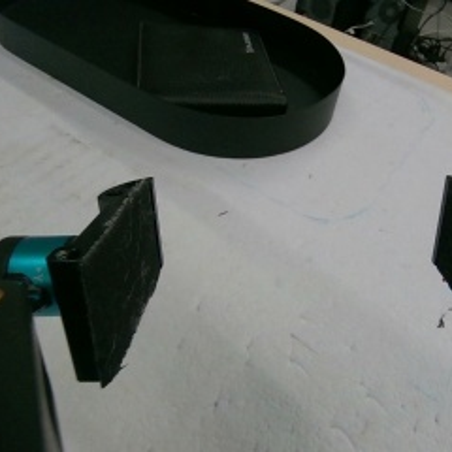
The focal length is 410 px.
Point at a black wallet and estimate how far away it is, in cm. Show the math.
Position in the image: (206, 68)
Edges: (139, 65), (276, 75)
Size in the image = sqrt((276 - 139)^2 + (75 - 65)^2) = 137 px
Real size: about 9.5 cm
Depth = focal length * real size / size in the image = 410 * 9.5 / 137 = 28.4 cm
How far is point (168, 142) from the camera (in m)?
0.251
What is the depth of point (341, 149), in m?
0.268
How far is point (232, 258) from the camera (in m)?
0.200
